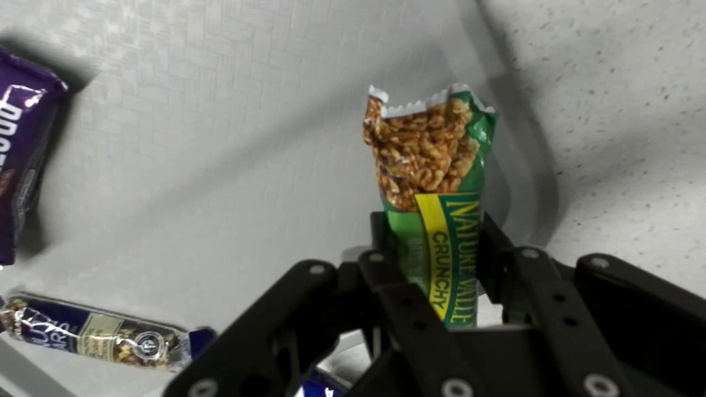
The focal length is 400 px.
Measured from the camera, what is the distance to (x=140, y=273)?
0.268 meters

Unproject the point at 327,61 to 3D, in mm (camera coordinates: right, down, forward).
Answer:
(-14, -66, 200)

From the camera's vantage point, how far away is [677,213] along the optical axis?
226 millimetres

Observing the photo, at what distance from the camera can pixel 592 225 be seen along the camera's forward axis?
233 millimetres

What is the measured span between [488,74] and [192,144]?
16.2 centimetres

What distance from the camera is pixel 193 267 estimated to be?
264 millimetres

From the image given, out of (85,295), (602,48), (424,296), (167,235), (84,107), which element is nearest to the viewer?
(424,296)

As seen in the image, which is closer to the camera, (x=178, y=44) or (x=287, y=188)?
(x=178, y=44)

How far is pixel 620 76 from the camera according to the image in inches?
7.72

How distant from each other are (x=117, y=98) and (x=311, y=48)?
4.28 inches

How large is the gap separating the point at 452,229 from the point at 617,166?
129 mm

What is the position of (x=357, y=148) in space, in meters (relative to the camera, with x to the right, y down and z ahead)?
(0.000, -0.025, 0.220)

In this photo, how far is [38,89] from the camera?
0.200 meters

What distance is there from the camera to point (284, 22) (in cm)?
19.4

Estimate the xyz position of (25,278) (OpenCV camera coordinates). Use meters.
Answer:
(-0.227, 0.058, 0.277)

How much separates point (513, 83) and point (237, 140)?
5.81 inches

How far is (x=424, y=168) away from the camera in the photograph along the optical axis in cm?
14.2

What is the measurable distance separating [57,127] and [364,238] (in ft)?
0.606

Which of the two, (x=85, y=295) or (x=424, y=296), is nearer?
(x=424, y=296)

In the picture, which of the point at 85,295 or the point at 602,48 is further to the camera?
the point at 85,295

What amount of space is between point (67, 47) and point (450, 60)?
19.3cm

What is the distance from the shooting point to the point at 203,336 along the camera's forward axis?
28.5cm

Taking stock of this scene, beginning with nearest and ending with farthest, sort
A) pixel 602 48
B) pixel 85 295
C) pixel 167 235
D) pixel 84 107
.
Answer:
pixel 602 48 < pixel 84 107 < pixel 167 235 < pixel 85 295
